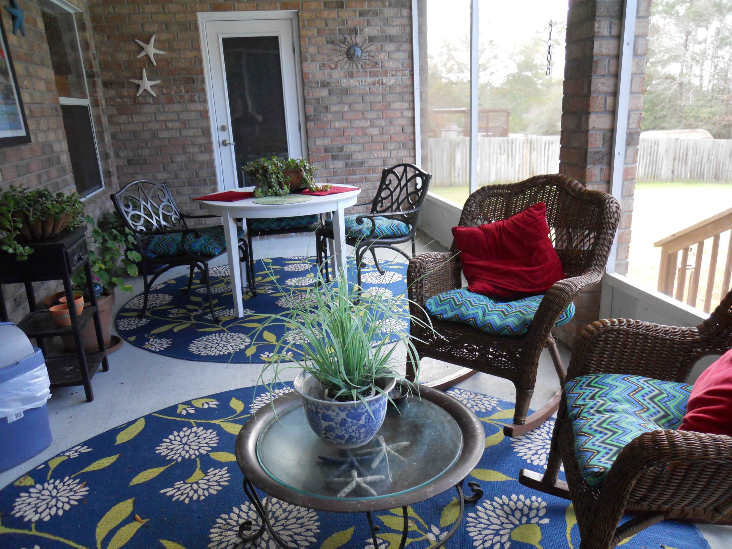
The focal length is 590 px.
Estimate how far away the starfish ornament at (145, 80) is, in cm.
560.4
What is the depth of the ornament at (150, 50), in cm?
554.2
